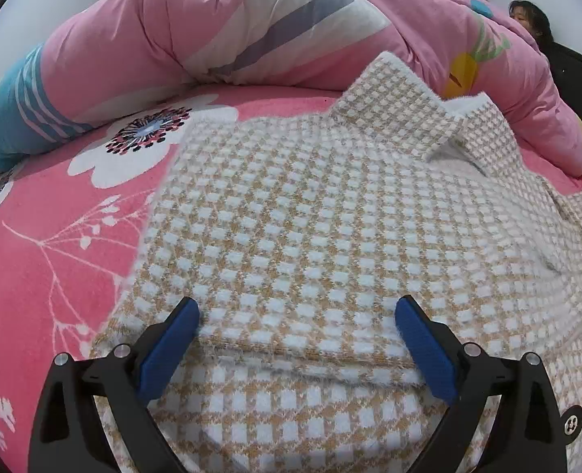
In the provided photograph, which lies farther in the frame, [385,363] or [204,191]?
[204,191]

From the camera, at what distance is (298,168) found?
17.2 centimetres

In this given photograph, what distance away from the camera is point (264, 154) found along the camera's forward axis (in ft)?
0.576

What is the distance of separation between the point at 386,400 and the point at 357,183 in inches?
5.43

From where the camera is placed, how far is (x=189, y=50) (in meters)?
0.265

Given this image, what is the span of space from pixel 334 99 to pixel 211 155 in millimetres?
227

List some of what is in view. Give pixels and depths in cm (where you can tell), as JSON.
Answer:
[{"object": "large tan-and-white checked knit garment", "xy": [304, 225], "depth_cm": 14.4}, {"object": "bulky pink quilt", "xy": [174, 42], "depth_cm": 24.3}, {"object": "person", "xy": [527, 14]}, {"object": "pink flowered bed sheet", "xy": [53, 237]}]

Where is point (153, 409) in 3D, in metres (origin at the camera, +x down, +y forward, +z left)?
(0.076, 0.077, 0.060)

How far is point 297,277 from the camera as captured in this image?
123 mm

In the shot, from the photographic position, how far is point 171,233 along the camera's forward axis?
13.0 centimetres

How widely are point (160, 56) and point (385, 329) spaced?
41.6cm

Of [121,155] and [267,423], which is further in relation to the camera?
[121,155]

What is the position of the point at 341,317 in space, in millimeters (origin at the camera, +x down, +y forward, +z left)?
(37, 107, -23)

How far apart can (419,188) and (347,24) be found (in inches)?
10.18

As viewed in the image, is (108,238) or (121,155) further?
(121,155)

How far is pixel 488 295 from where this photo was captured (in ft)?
0.349

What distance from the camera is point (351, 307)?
0.112 metres

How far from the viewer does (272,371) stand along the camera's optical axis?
9.4cm
